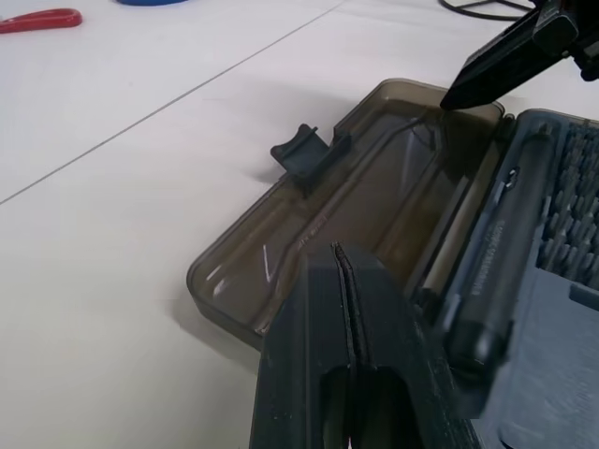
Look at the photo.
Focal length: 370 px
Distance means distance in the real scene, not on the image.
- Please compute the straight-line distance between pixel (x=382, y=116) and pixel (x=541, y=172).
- 9.9cm
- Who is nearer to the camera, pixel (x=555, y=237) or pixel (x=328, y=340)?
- Pixel (x=328, y=340)
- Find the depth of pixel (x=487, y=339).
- 11.1cm
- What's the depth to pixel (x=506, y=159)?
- 17.9cm
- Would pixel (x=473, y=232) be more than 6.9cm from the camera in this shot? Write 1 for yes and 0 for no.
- 1
